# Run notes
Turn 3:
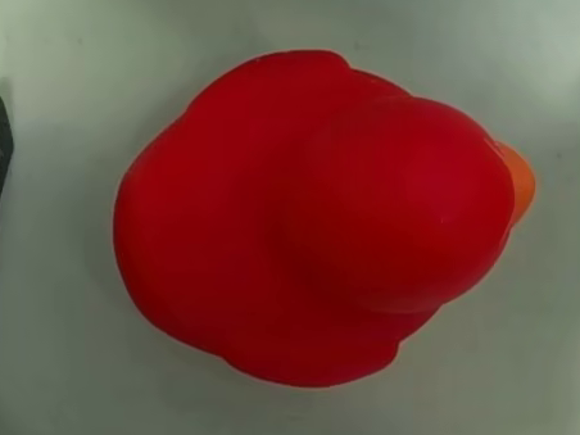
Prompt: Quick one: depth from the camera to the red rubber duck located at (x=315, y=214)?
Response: approximately 4 inches

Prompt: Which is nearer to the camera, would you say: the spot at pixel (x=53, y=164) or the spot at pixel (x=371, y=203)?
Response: the spot at pixel (x=371, y=203)

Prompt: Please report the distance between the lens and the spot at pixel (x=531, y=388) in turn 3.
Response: approximately 5 inches

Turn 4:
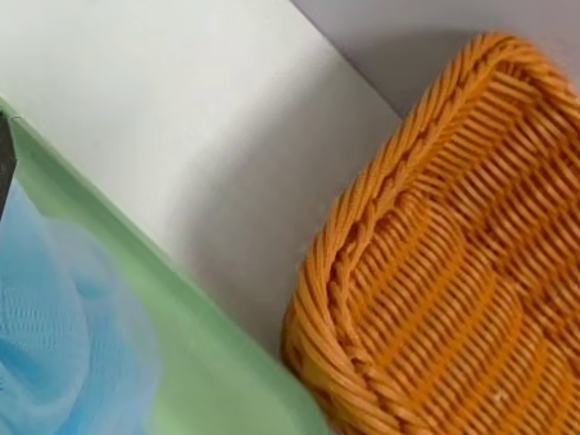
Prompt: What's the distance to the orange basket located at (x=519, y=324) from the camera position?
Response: approximately 17 inches

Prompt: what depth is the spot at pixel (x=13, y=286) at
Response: approximately 7 inches

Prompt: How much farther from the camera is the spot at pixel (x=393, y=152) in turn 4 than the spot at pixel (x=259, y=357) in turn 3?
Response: 7 inches

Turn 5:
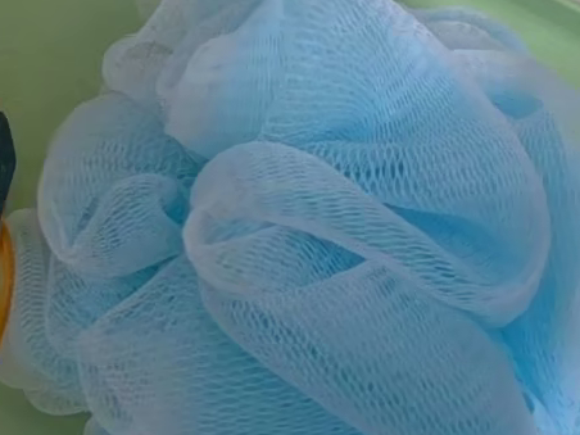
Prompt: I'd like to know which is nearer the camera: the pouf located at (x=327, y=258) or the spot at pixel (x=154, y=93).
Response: the pouf located at (x=327, y=258)

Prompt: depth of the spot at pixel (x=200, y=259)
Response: approximately 5 inches

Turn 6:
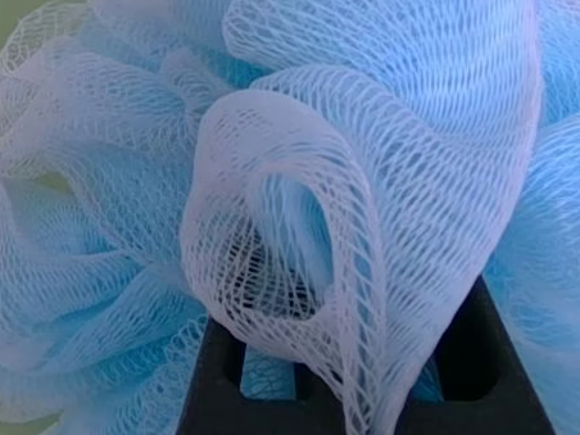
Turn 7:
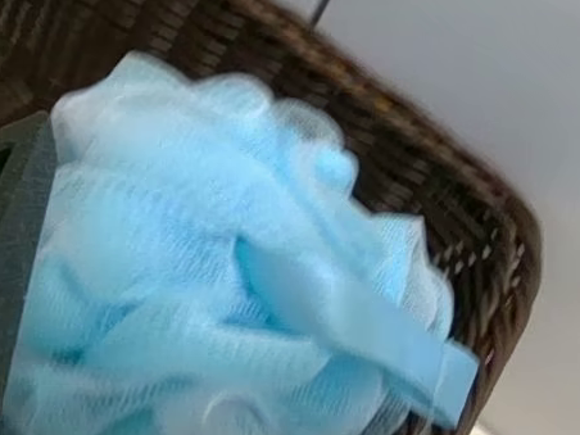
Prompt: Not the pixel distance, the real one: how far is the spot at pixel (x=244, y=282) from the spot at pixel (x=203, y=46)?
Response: approximately 6 inches

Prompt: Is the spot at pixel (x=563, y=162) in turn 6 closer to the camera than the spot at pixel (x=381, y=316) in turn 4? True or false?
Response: true

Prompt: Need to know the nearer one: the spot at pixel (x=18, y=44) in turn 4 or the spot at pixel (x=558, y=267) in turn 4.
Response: the spot at pixel (x=18, y=44) in turn 4

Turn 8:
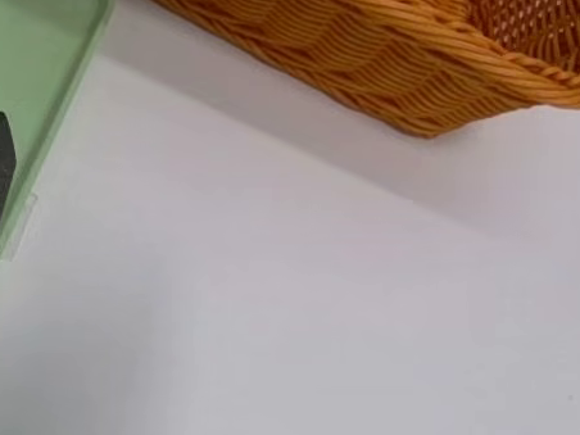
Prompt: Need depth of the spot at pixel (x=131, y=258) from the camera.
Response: approximately 13 inches

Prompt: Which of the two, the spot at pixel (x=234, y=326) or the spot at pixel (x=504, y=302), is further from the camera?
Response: the spot at pixel (x=504, y=302)

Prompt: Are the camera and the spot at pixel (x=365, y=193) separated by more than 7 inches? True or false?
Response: true

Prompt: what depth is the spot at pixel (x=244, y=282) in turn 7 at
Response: approximately 8 inches

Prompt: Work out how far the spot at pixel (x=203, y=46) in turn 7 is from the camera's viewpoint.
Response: approximately 12 inches

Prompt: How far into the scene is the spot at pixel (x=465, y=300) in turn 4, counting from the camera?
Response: approximately 16 inches

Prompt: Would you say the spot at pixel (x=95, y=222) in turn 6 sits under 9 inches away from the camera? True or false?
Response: true

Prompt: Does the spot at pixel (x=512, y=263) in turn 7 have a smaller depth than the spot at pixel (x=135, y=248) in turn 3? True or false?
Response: false

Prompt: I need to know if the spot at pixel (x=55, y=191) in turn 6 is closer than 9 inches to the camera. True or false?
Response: true

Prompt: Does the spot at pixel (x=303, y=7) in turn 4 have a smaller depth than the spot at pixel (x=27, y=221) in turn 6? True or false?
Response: false

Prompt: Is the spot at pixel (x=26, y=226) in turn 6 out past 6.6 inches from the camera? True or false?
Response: false

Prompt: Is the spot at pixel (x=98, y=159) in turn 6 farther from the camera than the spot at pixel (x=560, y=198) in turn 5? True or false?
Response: false

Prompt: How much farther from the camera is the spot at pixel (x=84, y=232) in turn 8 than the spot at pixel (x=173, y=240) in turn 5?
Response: 6 inches

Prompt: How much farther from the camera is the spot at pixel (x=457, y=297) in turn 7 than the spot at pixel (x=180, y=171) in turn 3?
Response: 6 inches

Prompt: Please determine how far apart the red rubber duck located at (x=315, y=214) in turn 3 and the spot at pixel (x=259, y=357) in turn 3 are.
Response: approximately 1 inch

